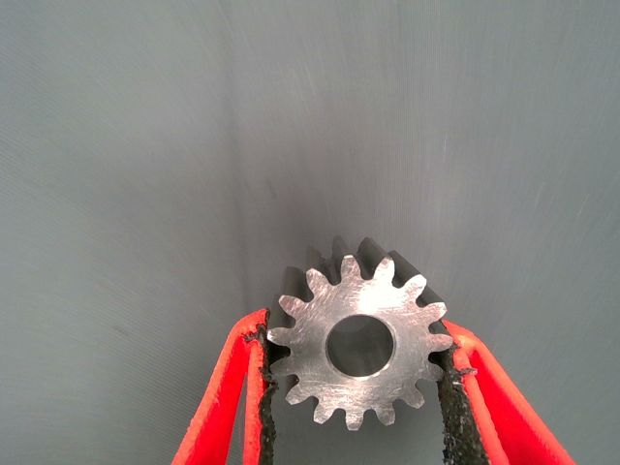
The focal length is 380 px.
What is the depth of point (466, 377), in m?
0.075
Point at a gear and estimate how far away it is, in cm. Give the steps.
Location: (373, 297)
Edges: (346, 256), (370, 409)
Apparent size = √((370 - 346)² + (409 - 256)²) = 155 px
Real size ≈ 3.5 cm
Distance from the camera = focal length × real size / apparent size = 380 × 3.5 / 155 = 8.6 cm
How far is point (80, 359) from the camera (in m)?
0.135
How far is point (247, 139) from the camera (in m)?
0.130
